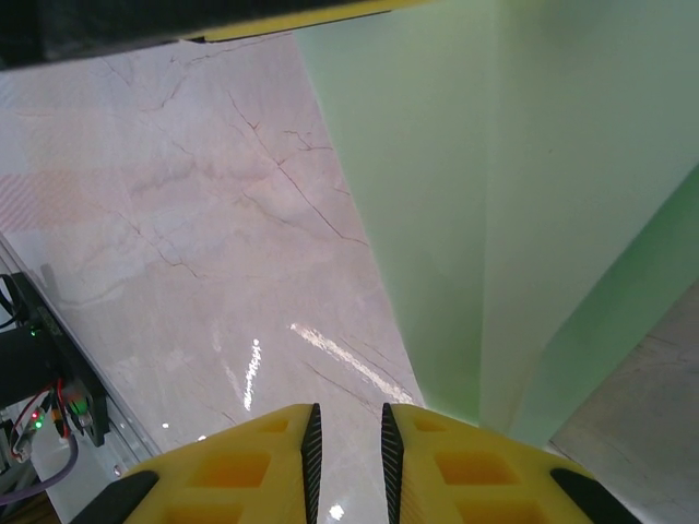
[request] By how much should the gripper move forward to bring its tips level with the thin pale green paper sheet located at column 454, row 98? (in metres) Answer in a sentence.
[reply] The thin pale green paper sheet located at column 454, row 98 lies ahead of the gripper tips, along the gripper axis, by 0.024 metres.
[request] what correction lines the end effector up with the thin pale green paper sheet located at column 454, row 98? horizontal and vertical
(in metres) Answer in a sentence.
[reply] Depth aside, aligning with the thin pale green paper sheet located at column 454, row 98 needs a move of 0.021 metres right and 0.064 metres up.
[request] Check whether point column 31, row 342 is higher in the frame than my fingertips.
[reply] Yes.
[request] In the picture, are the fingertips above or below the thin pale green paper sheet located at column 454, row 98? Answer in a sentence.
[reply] The fingertips appear below the thin pale green paper sheet located at column 454, row 98 in the picture.
